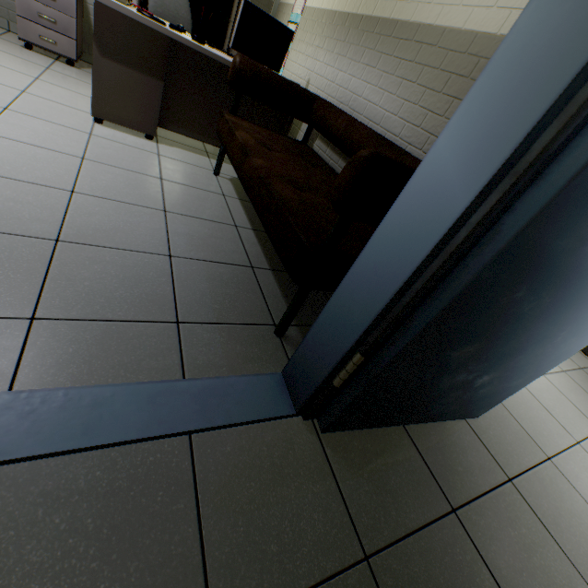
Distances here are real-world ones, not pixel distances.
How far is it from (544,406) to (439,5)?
279 centimetres

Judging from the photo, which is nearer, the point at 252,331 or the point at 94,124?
the point at 252,331

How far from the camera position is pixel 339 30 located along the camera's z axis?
105 inches

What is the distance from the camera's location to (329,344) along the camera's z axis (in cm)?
106

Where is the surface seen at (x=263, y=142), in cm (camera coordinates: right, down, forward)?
(-24, -117, 227)

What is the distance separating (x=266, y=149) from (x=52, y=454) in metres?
2.05

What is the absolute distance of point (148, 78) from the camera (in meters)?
2.46

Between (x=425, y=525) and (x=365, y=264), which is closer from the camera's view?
(x=365, y=264)

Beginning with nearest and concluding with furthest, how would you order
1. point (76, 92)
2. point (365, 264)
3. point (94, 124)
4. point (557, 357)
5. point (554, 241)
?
point (554, 241)
point (365, 264)
point (557, 357)
point (94, 124)
point (76, 92)

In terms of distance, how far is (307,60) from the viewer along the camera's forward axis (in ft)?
10.2

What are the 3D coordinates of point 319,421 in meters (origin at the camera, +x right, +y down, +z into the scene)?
(0.10, 0.52, 1.21)

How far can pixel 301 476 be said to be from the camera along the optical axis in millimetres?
1057

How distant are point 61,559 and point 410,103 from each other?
2.60 meters

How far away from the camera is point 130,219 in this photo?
5.75ft

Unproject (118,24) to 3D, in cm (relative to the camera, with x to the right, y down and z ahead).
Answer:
(-130, -200, 219)

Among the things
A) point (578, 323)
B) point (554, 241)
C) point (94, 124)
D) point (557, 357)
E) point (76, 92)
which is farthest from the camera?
point (76, 92)

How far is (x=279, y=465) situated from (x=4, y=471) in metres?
0.77

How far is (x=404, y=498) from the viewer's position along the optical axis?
116 cm

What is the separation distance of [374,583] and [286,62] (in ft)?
14.9

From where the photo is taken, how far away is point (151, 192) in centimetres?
209

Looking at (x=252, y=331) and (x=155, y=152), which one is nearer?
(x=252, y=331)

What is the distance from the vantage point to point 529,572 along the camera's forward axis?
1.15m

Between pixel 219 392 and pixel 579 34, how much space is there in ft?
4.32
